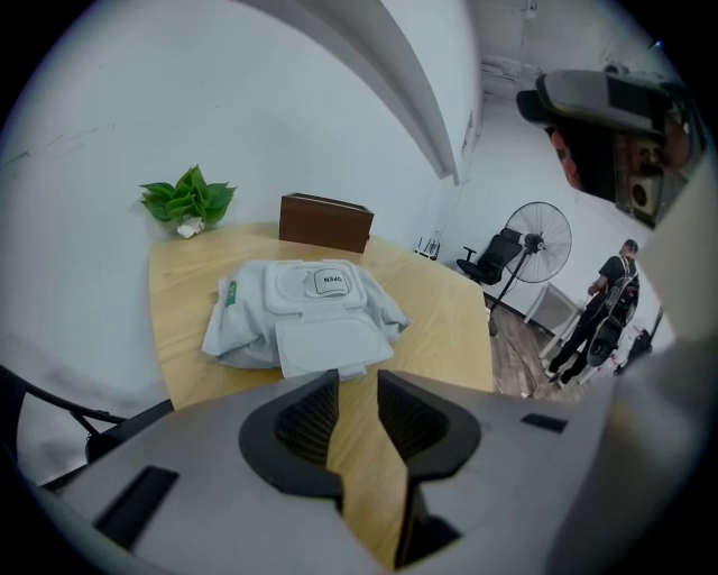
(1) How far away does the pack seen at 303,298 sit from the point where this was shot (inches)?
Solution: About 6.0 in.
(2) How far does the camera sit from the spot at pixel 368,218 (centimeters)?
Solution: The camera is 36.3 cm from the spot at pixel 368,218.
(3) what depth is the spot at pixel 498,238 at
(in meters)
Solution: The camera is 2.019 m from the spot at pixel 498,238.
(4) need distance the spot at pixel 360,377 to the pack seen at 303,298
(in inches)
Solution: That's roughly 3.6 in.
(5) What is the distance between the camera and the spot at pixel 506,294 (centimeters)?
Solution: It's about 228.7 cm away.
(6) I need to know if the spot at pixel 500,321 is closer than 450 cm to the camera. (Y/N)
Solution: Y
